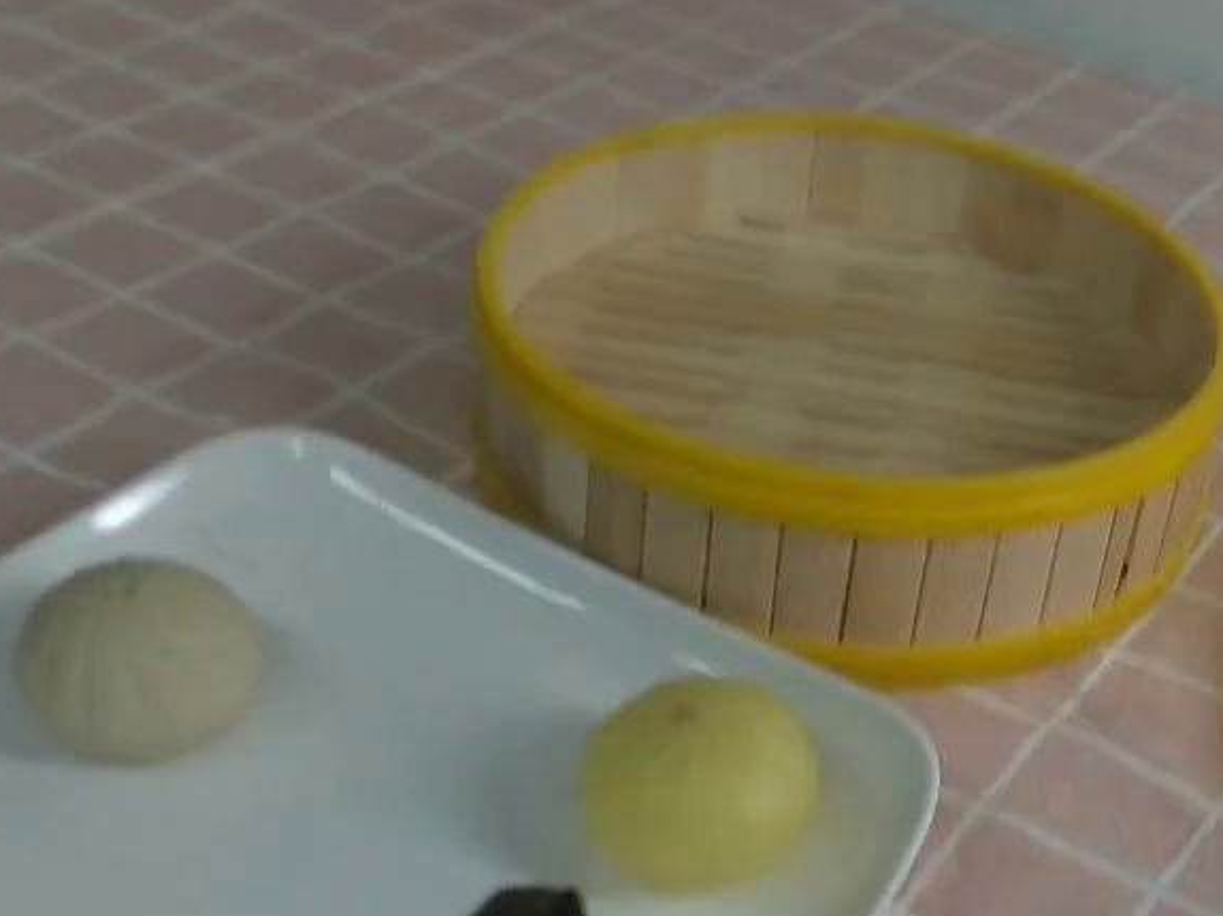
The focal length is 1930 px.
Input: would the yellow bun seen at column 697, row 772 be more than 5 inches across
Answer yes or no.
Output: No
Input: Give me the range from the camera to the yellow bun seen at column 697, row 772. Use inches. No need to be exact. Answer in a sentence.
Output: As far as I can tell, the yellow bun seen at column 697, row 772 is 17 inches from the camera.
